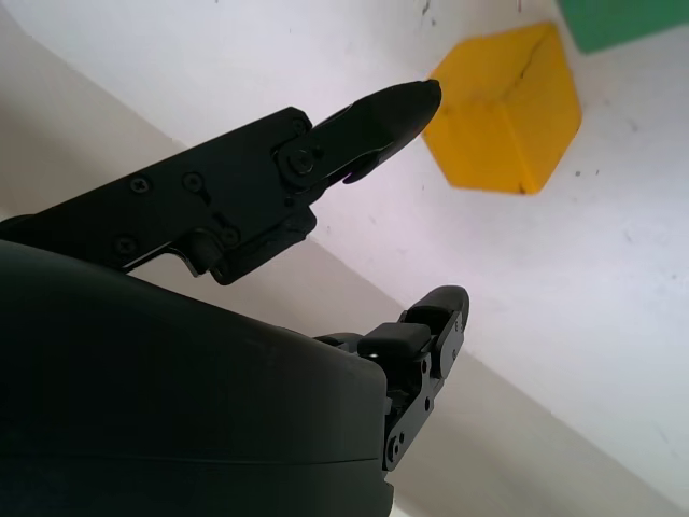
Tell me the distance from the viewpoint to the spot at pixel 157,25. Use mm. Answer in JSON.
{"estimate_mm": 371}

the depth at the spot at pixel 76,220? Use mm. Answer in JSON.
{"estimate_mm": 67}

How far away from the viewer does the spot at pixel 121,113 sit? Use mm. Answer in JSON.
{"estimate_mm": 730}

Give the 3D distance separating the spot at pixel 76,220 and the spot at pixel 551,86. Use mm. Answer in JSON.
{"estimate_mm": 169}

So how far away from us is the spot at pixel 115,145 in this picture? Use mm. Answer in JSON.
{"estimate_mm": 757}

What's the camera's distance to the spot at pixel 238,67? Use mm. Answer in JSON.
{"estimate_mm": 343}

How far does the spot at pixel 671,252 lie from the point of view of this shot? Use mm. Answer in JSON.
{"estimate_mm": 224}

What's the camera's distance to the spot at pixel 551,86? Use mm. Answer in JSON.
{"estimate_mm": 166}

